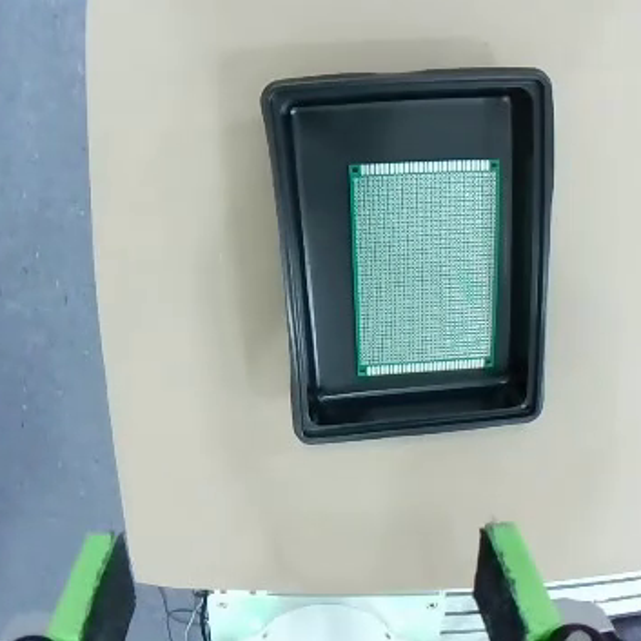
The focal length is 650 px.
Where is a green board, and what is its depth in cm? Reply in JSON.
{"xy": [425, 218], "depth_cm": 33.9}
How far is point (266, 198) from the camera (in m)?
0.337
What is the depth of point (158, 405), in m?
0.384
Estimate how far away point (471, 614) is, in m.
0.635
